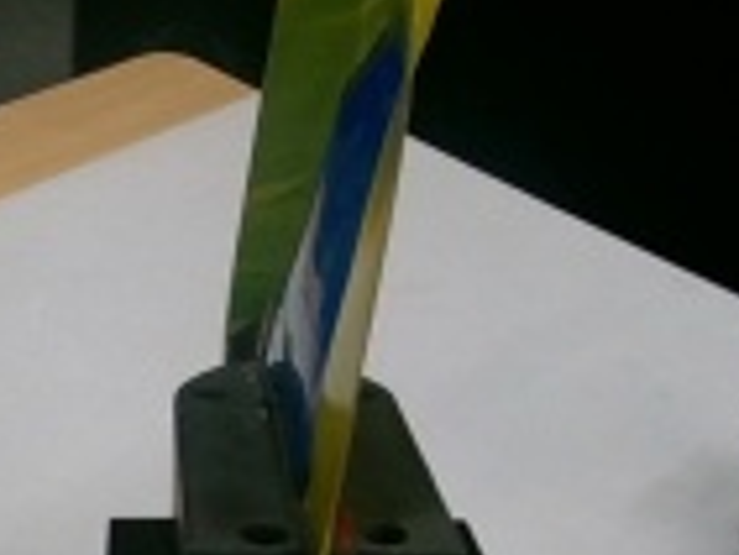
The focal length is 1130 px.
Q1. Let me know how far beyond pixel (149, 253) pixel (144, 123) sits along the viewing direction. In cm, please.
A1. 12.8

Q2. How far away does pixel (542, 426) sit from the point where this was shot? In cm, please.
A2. 46.3

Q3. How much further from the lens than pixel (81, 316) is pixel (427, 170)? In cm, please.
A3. 16.0

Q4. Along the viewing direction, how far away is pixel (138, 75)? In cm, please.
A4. 67.0

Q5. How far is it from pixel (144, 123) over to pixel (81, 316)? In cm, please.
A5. 20.3

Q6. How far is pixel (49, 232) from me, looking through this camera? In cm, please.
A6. 49.7

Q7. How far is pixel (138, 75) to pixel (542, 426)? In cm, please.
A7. 34.1

